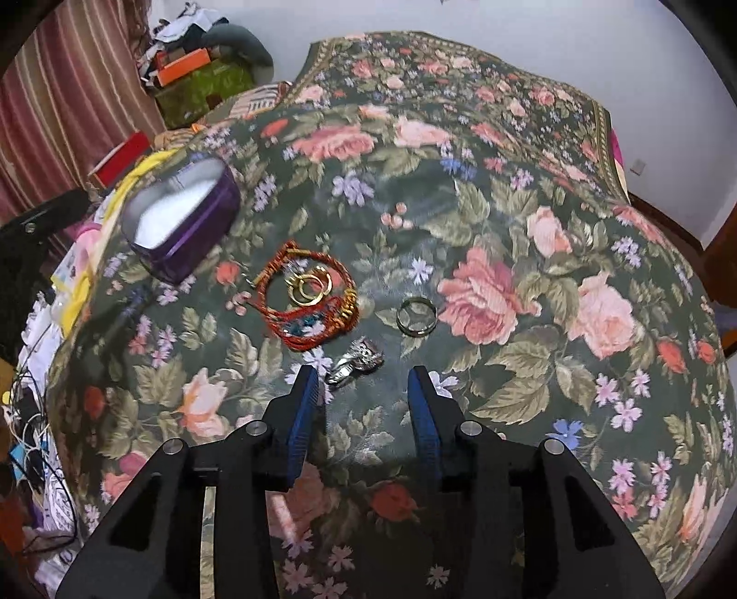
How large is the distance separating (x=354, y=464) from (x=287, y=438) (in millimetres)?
52

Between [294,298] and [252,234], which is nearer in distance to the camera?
[294,298]

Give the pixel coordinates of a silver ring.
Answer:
(357, 362)

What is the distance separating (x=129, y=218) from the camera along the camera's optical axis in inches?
6.60

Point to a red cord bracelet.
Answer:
(307,295)

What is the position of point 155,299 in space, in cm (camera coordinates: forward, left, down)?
(15.6, 13.7, -0.4)

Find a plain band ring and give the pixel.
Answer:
(416, 316)

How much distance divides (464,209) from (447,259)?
0.115ft

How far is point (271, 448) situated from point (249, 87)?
186.9 centimetres

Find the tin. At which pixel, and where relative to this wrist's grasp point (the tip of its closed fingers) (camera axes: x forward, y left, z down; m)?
[184, 231], offset (0.020, 0.110, -0.082)

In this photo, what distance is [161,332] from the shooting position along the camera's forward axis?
0.14 meters

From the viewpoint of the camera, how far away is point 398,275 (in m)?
0.16

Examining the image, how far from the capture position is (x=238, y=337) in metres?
0.14

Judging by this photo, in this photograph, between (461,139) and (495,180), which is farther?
(461,139)

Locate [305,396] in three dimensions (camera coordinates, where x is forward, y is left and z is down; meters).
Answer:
(0.093, 0.018, 0.031)

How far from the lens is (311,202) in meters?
0.17

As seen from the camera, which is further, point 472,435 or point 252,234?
point 252,234

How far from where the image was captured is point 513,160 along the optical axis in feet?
0.55

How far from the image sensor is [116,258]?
0.18 meters

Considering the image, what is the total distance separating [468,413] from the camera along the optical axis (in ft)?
0.36

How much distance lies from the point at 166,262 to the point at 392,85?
0.54m
